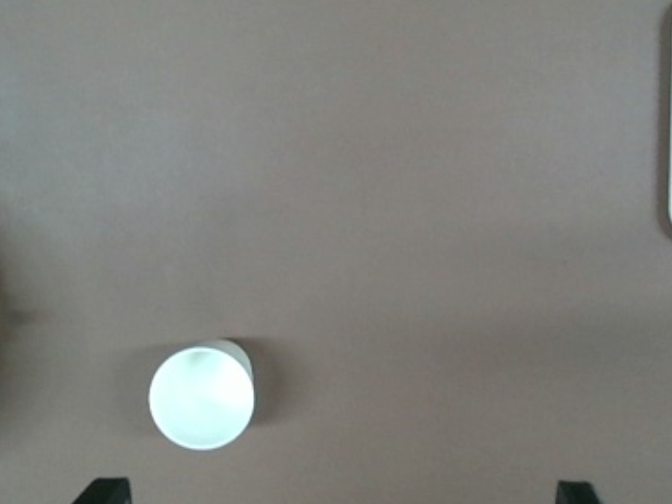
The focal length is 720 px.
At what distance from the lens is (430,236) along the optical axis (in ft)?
2.026

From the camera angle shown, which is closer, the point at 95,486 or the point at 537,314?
the point at 95,486

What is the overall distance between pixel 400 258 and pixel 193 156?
0.195 m

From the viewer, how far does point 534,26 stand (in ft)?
1.980

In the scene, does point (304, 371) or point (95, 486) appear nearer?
point (95, 486)

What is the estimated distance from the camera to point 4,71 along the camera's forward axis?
1.970ft

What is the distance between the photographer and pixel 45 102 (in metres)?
0.603

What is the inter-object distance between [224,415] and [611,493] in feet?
1.189

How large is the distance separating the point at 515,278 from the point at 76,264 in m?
0.374

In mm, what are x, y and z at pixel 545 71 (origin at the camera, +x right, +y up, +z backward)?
(181, 156, -607)

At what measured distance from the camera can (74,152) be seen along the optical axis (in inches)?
23.92

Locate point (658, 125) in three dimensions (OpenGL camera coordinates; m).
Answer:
(0.284, 0.112, -0.612)

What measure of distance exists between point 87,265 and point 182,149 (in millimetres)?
126

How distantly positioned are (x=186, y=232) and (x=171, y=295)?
5.5cm

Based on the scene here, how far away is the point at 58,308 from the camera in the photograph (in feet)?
2.030

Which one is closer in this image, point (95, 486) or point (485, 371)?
point (95, 486)

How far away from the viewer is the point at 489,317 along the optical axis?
0.624 meters

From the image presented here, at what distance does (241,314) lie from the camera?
0.621 m

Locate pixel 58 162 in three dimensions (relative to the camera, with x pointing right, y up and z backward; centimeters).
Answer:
(-22.8, 7.4, -60.8)

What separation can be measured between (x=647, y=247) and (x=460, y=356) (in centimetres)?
19.4

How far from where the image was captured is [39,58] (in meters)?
0.600
